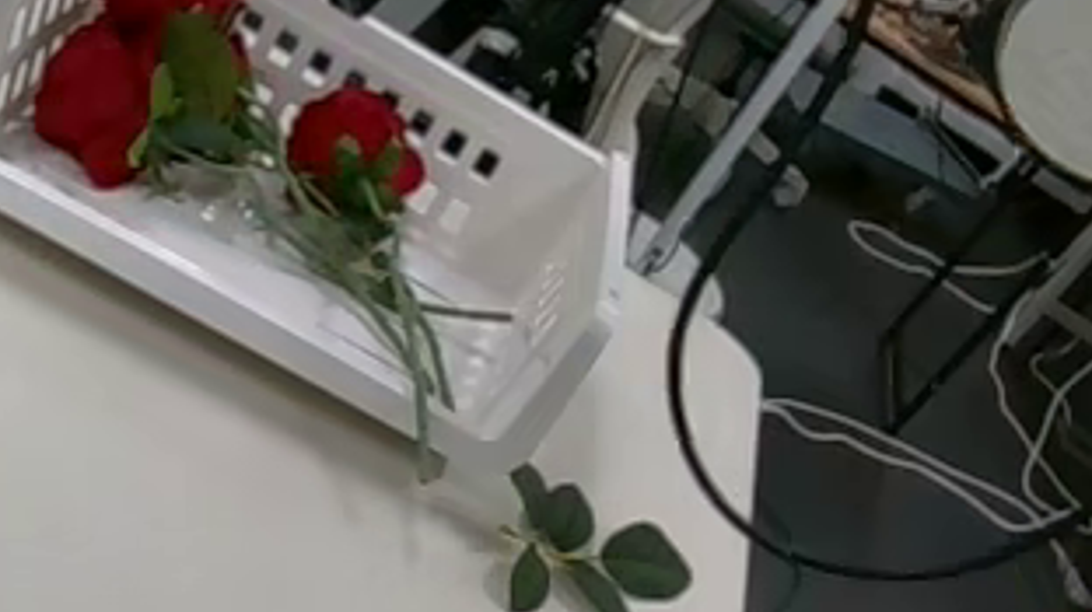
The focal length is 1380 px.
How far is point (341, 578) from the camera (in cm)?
64.5
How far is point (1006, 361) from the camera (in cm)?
369.7
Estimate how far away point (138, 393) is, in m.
0.673
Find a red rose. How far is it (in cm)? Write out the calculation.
Location: (320, 141)
Edges: (291, 129), (416, 149)
Size in pixels = √((416 − 291)² + (149 − 129)²) = 127 px
Actual size ≈ 7.7 cm
Depth = focal length × actual size ÷ size in pixels = 1380 × 7.7 ÷ 127 = 83.7 cm
